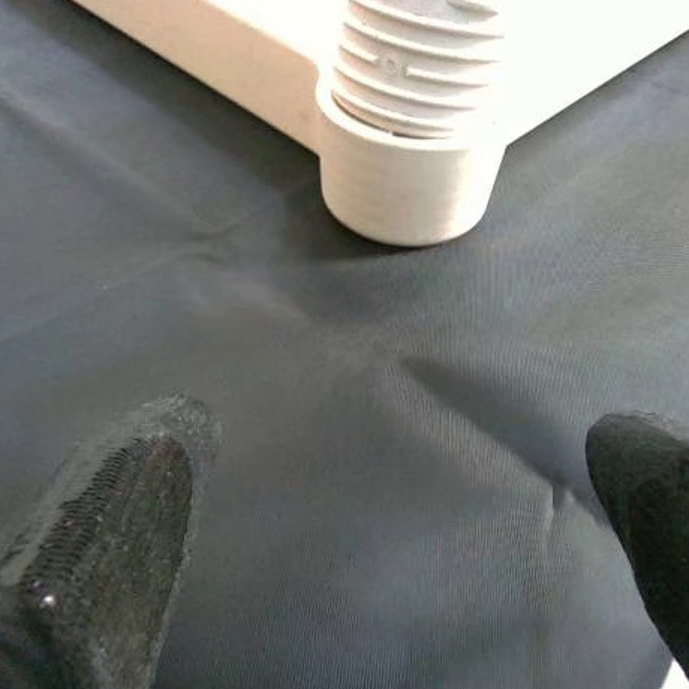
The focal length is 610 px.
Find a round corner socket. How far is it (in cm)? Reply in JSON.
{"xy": [402, 190], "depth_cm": 17.4}
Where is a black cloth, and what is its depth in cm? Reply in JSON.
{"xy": [110, 243], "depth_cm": 19.2}
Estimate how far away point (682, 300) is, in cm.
18.4
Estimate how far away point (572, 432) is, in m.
0.15
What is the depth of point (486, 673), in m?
0.12
